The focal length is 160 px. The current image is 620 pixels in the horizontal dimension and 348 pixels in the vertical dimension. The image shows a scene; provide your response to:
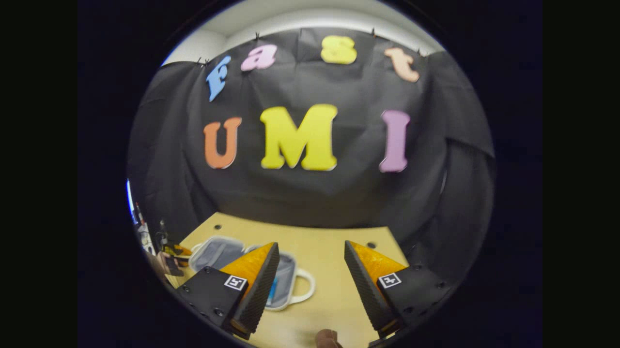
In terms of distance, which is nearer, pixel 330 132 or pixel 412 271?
pixel 412 271

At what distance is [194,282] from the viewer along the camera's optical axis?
60 millimetres

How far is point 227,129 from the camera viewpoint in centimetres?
72.6

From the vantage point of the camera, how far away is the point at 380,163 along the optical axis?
0.65 meters

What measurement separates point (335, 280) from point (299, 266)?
156 mm

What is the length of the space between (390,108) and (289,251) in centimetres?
85.0

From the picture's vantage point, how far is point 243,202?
840 millimetres

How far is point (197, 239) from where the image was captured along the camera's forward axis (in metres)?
0.64

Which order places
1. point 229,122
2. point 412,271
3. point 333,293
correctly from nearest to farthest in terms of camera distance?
point 412,271, point 333,293, point 229,122

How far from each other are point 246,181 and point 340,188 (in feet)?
1.57

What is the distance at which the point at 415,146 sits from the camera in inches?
24.32

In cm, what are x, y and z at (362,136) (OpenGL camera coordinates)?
(23.9, 25.5, -62.5)

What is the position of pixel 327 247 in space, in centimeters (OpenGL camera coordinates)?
(9.3, -30.1, -67.1)

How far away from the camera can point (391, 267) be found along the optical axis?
9.2 centimetres

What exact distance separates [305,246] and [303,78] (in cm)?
90.0

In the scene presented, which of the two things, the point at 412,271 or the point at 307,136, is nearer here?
the point at 412,271

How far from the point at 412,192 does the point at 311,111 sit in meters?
0.67

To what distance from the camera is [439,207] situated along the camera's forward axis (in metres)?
0.73

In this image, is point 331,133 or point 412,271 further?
point 331,133

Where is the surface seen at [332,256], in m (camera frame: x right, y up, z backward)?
(0.105, -0.327, -0.609)

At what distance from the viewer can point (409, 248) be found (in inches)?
33.72

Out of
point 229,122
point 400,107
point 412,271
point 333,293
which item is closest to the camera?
point 412,271

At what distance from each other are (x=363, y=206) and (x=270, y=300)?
0.62 meters
